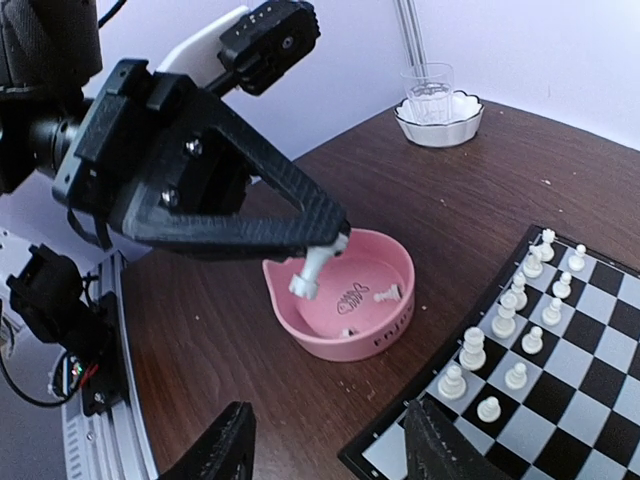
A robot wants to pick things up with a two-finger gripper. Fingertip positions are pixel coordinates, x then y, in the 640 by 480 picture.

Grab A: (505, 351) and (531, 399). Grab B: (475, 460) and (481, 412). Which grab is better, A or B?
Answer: A

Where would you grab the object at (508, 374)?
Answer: [[494, 370], [536, 387]]

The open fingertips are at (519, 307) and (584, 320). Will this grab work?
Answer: No

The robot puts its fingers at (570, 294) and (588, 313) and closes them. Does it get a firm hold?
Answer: No

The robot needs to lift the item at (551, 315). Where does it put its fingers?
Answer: [[542, 304], [559, 325]]

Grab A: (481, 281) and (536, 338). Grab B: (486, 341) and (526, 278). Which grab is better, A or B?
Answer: B

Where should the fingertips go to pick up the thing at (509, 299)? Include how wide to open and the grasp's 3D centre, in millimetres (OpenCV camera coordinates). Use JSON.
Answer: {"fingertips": [[487, 304], [528, 319]], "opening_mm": 36, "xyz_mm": [142, 58, 234]}

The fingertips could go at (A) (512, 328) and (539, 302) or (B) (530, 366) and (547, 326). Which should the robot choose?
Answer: B

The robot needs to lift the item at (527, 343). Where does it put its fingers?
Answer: [[520, 361], [541, 325]]

